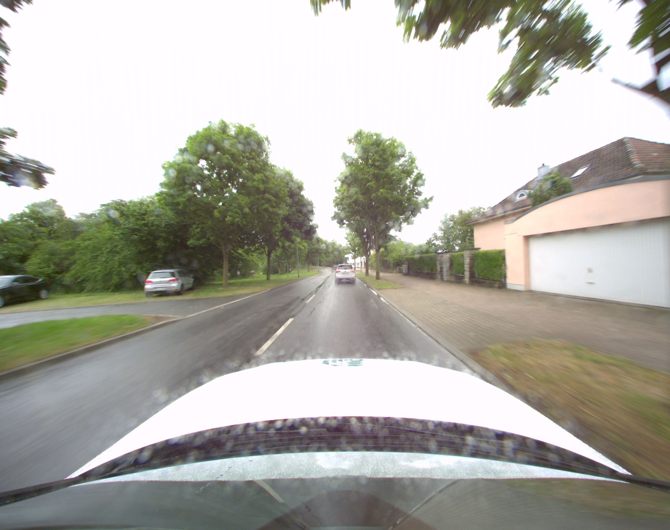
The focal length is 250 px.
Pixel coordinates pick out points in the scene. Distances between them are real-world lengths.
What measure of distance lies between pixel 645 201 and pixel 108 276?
27.2 metres

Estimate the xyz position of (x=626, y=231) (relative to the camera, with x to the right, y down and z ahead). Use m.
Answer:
(8.39, -0.91, 7.33)

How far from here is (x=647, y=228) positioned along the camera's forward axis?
6866mm

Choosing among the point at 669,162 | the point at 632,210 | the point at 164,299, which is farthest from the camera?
the point at 164,299

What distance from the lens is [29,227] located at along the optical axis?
2522 cm

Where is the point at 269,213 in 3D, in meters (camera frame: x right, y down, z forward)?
(-4.45, -3.14, 15.93)

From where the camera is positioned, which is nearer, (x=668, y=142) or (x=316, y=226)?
(x=668, y=142)

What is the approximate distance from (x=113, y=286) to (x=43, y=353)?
54.6 feet

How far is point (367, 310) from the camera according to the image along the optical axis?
834cm

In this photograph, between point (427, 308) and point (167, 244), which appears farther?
point (167, 244)

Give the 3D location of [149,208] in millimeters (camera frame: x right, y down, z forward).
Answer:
(-12996, -3677, 17158)

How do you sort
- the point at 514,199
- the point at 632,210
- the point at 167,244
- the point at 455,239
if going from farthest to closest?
the point at 455,239 → the point at 514,199 → the point at 167,244 → the point at 632,210

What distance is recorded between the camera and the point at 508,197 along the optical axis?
22816mm

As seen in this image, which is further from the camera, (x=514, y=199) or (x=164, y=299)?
(x=514, y=199)

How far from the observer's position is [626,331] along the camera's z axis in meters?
4.55

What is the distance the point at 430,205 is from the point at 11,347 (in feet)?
68.6

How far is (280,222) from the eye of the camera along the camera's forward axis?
2413cm

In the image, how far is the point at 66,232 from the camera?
23.5 m

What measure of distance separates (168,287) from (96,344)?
9920 millimetres

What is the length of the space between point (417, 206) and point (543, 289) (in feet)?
35.7

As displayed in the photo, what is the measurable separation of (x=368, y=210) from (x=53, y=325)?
16397 mm

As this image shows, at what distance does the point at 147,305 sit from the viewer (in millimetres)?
10995

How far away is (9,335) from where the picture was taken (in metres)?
5.75
